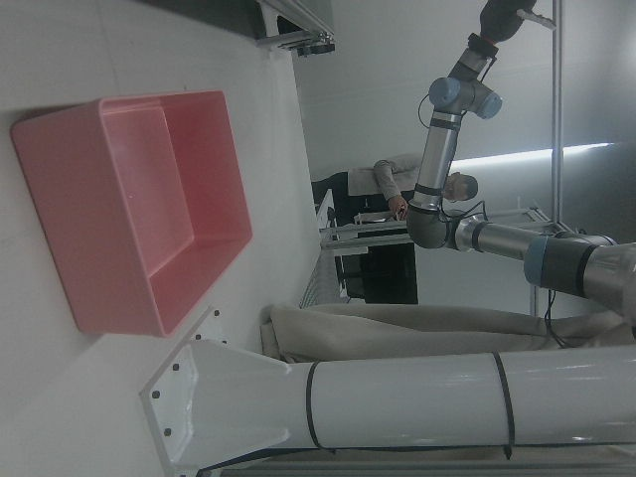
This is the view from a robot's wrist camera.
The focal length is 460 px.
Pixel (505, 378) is 46.1 centimetres above the table.
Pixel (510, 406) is 46.1 centimetres above the table.
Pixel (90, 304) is 2.7 centimetres above the table.
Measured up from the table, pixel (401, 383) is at 32.6 centimetres.
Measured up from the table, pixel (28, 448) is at 0.0 centimetres.
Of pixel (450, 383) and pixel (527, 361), pixel (527, 361) is higher.
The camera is 35.1 centimetres above the table.
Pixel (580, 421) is 54.2 centimetres above the table.
